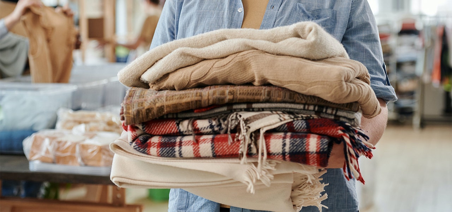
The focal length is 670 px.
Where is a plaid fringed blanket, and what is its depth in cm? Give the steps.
Location: (253, 139)
Endpoints: (128, 135), (370, 146)
Apparent size = sqrt((370 - 128)**2 + (146 - 135)**2) = 242 px
Physical size ~ 44.0 cm
Depth = focal length * physical size / apparent size = 670 * 44.0 / 242 = 121.8 cm
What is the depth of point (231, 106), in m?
1.236
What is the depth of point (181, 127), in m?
1.246
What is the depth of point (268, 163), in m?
1.226
